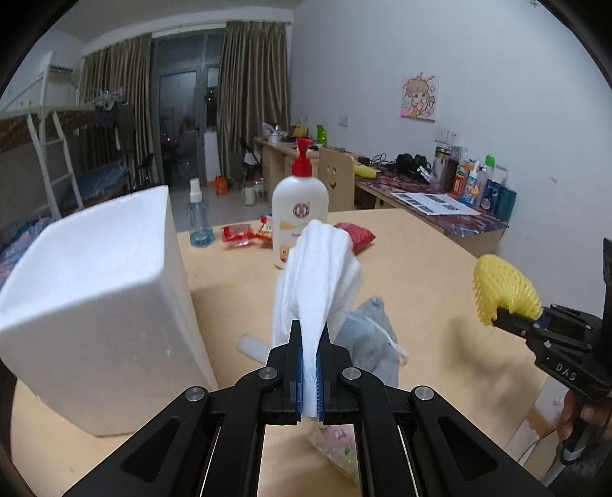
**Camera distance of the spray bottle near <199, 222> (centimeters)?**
That's 40.1 cm.

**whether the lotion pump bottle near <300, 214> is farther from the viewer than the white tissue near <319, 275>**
Yes.

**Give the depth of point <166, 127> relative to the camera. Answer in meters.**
Roughly 2.602 m from the viewpoint.

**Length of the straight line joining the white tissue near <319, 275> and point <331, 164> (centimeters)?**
Straight line: 102.1 cm.

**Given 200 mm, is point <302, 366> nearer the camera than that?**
Yes.

